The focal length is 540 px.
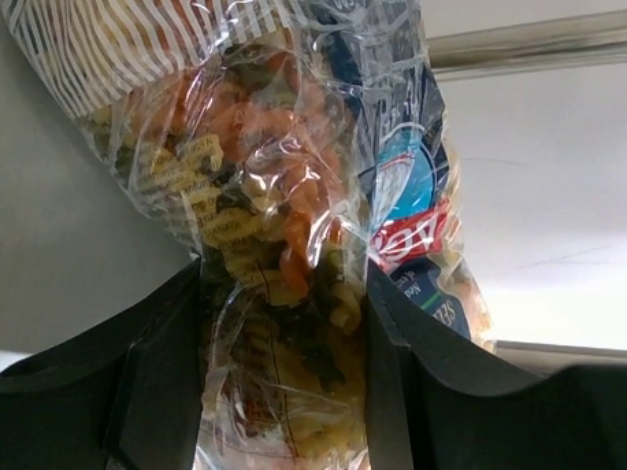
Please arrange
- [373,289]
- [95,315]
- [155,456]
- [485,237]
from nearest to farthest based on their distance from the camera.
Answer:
[155,456]
[373,289]
[95,315]
[485,237]

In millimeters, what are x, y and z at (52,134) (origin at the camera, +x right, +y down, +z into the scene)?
(-68, -26, 137)

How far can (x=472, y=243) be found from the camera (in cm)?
36.6

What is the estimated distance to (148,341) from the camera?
89 millimetres

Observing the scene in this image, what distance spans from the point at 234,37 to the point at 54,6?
40 millimetres

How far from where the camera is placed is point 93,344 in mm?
87

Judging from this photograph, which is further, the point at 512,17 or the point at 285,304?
the point at 512,17

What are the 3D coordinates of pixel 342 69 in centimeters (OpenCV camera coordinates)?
(0.7, -4.1, 13.0)

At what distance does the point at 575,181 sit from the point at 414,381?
0.972 feet

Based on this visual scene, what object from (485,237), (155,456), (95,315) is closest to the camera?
(155,456)

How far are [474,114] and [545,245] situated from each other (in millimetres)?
96

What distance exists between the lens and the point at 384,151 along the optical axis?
14.3 cm

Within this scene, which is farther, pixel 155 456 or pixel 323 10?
pixel 323 10

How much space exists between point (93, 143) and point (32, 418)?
0.285 feet

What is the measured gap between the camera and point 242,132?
0.12m

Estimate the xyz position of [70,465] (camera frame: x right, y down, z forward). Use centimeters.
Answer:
(-2.8, 2.6, 6.2)

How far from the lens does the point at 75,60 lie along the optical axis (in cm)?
11.5

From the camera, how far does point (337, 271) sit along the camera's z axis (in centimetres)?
12.2

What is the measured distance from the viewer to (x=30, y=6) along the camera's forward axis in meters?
0.12

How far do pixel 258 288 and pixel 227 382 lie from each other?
0.076 ft

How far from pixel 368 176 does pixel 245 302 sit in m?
0.04

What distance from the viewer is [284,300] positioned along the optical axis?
0.388 ft

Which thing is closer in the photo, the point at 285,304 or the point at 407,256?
the point at 285,304
